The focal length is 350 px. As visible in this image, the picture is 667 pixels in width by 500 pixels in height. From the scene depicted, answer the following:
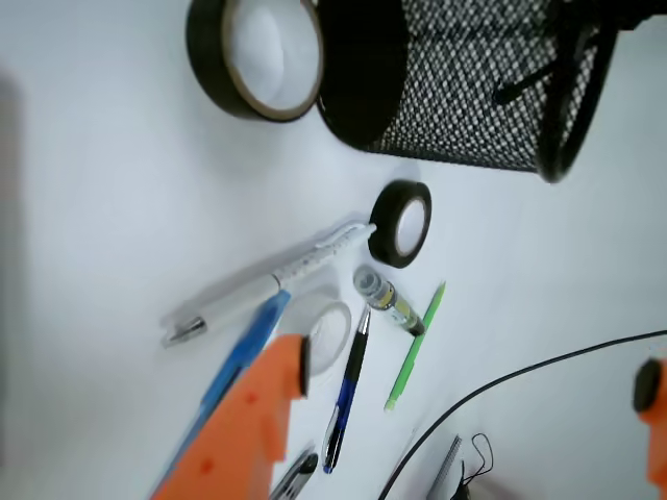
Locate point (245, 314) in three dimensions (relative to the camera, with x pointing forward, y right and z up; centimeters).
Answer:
(16.7, -4.7, -2.7)

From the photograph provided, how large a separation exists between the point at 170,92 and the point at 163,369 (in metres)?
0.102

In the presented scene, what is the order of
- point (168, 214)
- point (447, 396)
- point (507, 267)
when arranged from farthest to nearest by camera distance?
point (507, 267)
point (447, 396)
point (168, 214)

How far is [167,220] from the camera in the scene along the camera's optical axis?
12.4cm

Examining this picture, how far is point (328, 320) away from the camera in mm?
194

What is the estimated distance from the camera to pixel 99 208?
0.106m

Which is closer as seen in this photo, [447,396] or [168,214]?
[168,214]

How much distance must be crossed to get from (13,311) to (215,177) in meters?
0.072

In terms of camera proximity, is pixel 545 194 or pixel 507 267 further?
pixel 507 267

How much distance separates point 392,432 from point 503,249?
1.116ft

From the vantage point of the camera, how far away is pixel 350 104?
0.535ft

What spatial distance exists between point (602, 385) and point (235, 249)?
72.2 centimetres

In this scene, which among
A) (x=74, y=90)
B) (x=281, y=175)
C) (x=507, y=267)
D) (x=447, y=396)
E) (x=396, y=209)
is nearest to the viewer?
(x=74, y=90)

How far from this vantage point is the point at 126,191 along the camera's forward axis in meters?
0.111

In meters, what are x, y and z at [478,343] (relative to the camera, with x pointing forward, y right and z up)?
(0.614, 0.230, -0.150)

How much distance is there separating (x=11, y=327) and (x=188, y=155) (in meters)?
0.071

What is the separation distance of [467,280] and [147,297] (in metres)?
0.400

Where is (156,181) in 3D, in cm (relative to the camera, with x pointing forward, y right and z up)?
(11.7, -6.2, 2.5)

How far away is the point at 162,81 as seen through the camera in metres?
0.109

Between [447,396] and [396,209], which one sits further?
[447,396]

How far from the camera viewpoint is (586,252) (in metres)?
0.558

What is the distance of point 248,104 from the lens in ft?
0.380

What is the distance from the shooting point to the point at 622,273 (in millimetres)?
543
